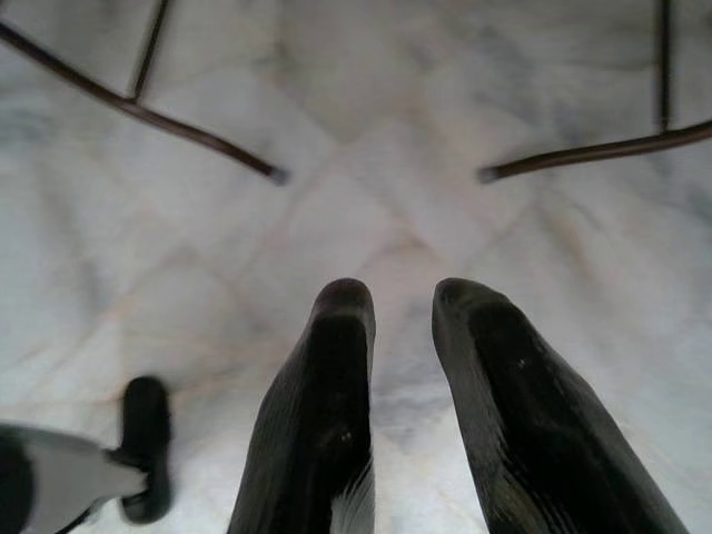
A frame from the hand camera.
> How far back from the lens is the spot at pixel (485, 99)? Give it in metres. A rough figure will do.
0.83
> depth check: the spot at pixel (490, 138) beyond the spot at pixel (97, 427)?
yes
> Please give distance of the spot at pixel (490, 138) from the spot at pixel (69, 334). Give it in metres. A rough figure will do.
0.78
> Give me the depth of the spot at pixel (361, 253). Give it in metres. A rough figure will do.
0.72
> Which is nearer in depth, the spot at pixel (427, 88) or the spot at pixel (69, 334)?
spot at pixel (69, 334)
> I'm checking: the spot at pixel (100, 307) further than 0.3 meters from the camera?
yes
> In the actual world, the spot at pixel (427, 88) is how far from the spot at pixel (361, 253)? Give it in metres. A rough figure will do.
0.35
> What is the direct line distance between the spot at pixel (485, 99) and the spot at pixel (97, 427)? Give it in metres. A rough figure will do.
0.84
